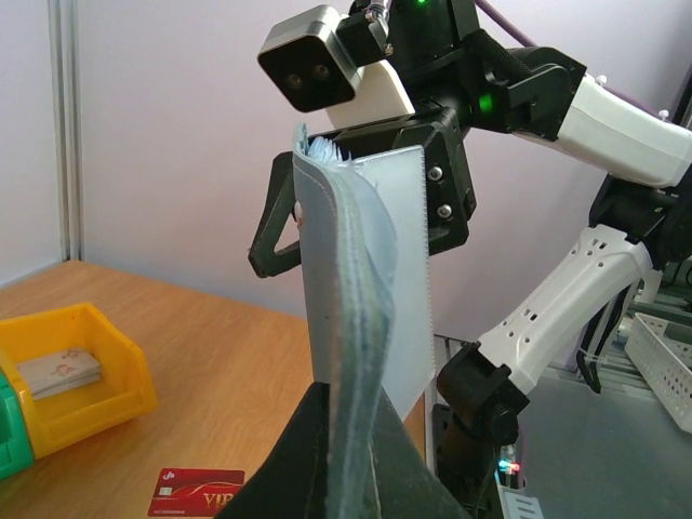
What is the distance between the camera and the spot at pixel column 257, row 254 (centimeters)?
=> 21 centimeters.
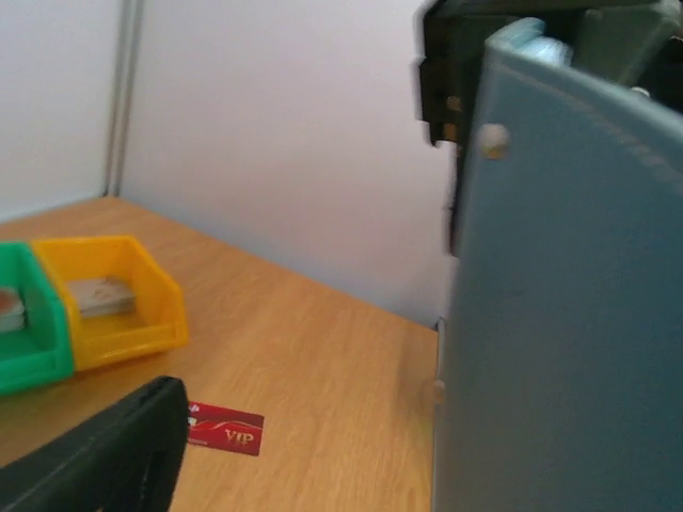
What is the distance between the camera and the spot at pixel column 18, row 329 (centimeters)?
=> 46 centimeters.
